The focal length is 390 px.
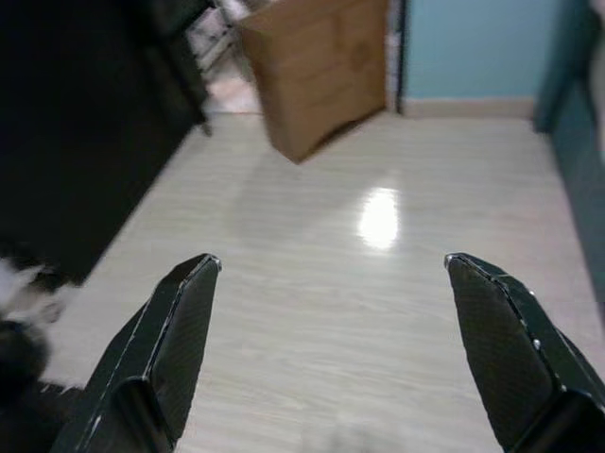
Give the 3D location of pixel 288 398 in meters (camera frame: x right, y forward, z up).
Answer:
(-0.038, 0.801, -0.365)

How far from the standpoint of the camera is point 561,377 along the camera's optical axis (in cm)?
6.4

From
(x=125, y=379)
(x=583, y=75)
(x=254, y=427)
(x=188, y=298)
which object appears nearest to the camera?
(x=125, y=379)

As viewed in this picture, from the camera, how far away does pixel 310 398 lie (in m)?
0.796

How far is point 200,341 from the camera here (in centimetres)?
9.6

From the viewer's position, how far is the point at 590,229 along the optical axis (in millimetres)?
854

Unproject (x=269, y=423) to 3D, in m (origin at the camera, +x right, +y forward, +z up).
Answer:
(-0.075, 0.776, -0.404)

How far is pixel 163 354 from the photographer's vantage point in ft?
0.234

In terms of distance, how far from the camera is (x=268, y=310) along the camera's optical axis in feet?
3.034

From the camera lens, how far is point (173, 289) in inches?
3.32

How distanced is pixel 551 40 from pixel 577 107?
0.223m

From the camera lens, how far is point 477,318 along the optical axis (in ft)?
0.305

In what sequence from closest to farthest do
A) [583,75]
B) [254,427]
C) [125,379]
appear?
[125,379]
[254,427]
[583,75]

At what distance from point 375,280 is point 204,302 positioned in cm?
85.2

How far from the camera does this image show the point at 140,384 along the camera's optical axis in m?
0.066

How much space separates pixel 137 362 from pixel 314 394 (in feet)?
2.642

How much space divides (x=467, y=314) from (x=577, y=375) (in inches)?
1.39

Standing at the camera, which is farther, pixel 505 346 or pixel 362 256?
pixel 362 256

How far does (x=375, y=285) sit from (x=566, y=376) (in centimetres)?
86.9

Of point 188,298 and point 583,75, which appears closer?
point 188,298

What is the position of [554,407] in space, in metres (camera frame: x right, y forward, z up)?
(0.042, 0.065, -0.031)

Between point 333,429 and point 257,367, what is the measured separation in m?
0.205

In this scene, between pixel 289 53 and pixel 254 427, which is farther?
pixel 289 53
